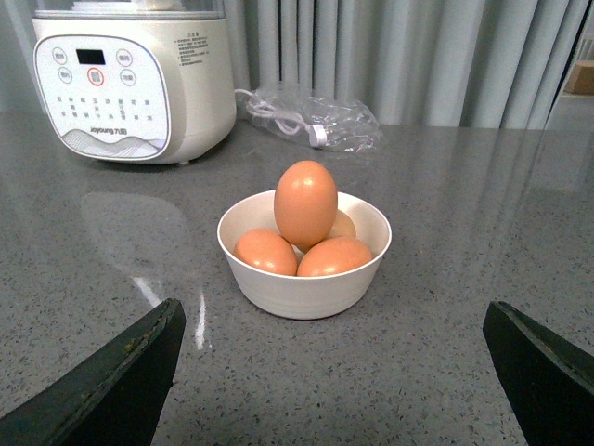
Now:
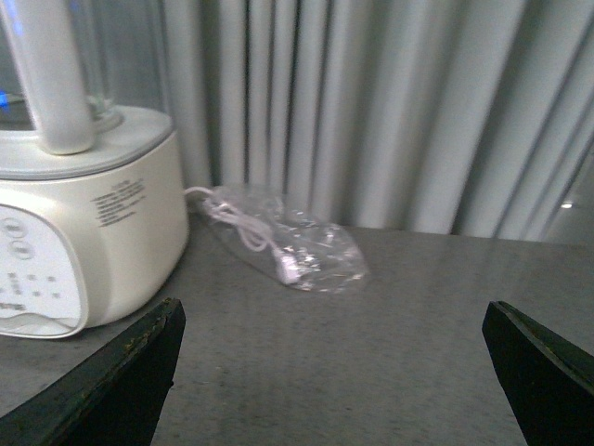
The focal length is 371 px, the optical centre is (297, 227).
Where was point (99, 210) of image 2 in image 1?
[180, 50]
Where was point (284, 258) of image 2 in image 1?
[314, 127]
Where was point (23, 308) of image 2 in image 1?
[126, 132]
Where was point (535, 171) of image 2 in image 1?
[533, 57]
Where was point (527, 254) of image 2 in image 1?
[530, 135]
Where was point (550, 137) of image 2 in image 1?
[545, 21]
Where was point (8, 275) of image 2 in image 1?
[118, 101]
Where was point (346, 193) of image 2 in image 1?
[366, 94]
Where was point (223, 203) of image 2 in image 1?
[261, 102]
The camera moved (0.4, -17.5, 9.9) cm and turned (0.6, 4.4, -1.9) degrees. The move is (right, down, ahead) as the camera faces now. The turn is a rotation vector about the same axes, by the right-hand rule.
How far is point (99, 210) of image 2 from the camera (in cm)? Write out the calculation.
Same point in image 1: (180, 50)
Lens distortion: small
Without the rotation = (180, 50) rotated by (-0.6, -4.4, 1.9) degrees = (155, 46)
Disparity in y = 46 − 210 = -164 px
Pixels from centre = 46 − 227 = -181 px
Depth = (focal length × move down − pixels from centre × move ahead) / disparity = (371 × (-17.5) − (-181) × 9.9) / (-164) = (-6492.5 − (-1791.9)) / (-164) = -4700.6 / (-164) = 28.7 cm
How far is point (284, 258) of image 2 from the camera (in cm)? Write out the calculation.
Same point in image 1: (314, 127)
Lens distortion: small
Without the rotation = (314, 127) rotated by (-0.6, -4.4, 1.9) degrees = (289, 131)
Disparity in y = 131 − 258 = -127 px
Pixels from centre = 131 − 227 = -96 px
Depth = (focal length × move down − pixels from centre × move ahead) / disparity = (371 × (-17.5) − (-96) × 9.9) / (-127) = (-6492.5 − (-950.4)) / (-127) = -5542.1 / (-127) = 43.6 cm
